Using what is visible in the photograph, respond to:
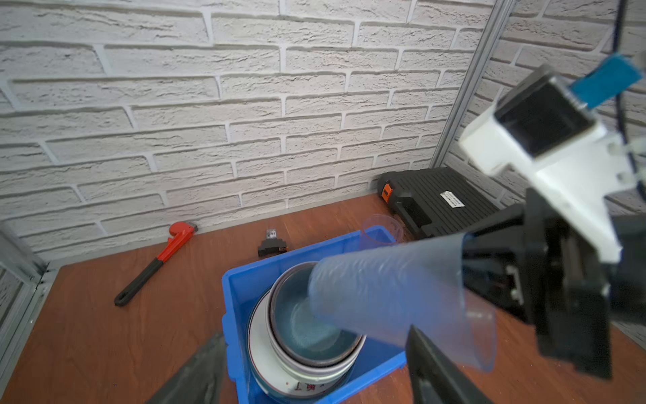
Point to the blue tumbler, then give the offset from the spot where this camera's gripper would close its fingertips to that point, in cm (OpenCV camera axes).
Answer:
[384, 290], offset (5.1, 0.5, 7.5)

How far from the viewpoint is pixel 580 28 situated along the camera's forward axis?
1.597ft

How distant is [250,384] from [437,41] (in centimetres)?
84.0

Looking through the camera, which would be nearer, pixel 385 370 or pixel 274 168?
pixel 385 370

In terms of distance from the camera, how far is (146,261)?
539 mm

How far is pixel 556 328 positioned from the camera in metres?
0.124

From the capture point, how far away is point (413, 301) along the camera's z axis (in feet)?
0.500

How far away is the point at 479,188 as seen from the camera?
0.758 metres

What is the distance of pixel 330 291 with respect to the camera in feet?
0.686

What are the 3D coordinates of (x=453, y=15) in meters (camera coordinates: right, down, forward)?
(0.353, -0.472, 0.588)

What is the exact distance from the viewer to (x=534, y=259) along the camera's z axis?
0.132 m

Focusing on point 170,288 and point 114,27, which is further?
point 170,288

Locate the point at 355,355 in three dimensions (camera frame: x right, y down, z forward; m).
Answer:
(0.052, 0.181, 0.303)

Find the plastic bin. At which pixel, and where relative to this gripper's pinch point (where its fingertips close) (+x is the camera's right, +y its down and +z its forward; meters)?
[236,307], offset (-0.142, 0.108, 0.305)

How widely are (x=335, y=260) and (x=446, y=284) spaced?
109 mm

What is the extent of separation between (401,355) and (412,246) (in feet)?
0.784

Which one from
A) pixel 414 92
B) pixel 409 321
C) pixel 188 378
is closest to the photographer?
pixel 188 378

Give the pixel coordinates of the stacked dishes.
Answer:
(279,363)

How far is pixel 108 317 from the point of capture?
17.50 inches

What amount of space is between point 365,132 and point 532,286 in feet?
2.015
